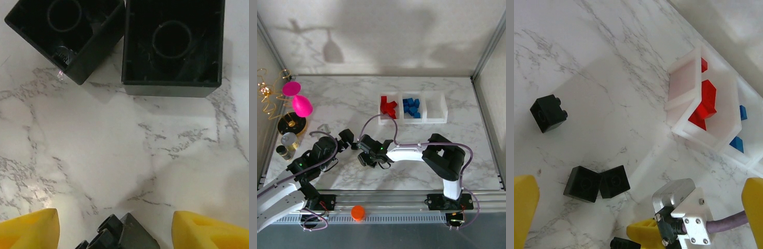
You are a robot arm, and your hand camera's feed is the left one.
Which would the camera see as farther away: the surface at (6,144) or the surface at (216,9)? the surface at (6,144)
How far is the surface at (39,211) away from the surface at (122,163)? 3.8 centimeters
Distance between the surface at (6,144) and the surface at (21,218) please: 4.0 centimeters
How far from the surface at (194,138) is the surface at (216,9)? 4.7 centimeters
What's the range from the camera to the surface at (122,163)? 9.8 centimeters
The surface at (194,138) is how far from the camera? 9.6 centimeters
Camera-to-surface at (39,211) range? 8.5 centimeters
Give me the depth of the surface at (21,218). 7.7 centimeters
